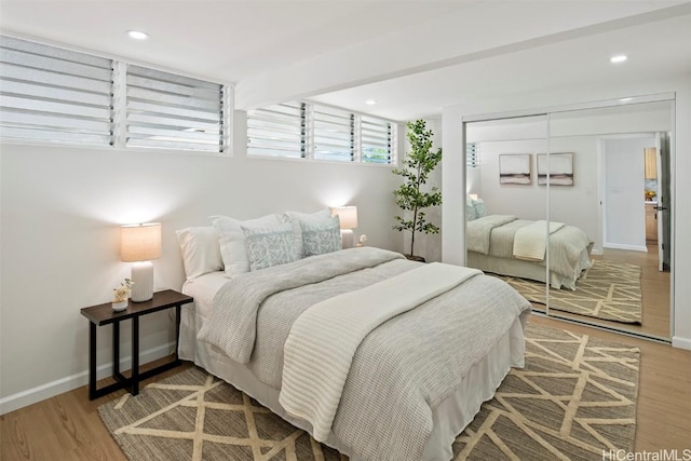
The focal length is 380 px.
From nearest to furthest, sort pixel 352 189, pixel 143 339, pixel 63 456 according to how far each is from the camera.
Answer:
pixel 63 456
pixel 143 339
pixel 352 189

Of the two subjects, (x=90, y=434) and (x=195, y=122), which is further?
(x=195, y=122)

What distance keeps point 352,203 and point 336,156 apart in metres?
0.64

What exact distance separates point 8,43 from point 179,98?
1.12m

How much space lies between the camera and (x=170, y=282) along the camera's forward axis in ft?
10.3

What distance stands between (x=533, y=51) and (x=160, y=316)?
3538 mm

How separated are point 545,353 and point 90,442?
3209 millimetres

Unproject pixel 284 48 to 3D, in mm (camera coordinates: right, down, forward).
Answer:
(-435, -1300, 2688)

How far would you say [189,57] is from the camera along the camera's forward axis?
113 inches

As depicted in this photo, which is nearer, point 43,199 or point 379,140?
point 43,199

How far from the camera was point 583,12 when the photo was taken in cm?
179

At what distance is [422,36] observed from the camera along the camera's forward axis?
2.31 m

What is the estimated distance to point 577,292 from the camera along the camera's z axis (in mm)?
3857

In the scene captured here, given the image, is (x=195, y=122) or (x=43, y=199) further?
(x=195, y=122)

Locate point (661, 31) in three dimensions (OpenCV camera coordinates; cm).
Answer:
(200, -126, 239)

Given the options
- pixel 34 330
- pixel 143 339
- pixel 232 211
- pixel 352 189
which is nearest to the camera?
pixel 34 330

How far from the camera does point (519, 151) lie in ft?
13.2

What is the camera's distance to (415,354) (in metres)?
1.74

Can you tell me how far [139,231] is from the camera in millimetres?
2688

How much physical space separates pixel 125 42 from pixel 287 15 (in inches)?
47.9

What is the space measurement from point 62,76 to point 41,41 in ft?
0.74

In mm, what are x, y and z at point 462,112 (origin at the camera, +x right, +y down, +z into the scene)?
(1354, -1360, 4359)

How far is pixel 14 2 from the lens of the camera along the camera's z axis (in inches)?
80.0
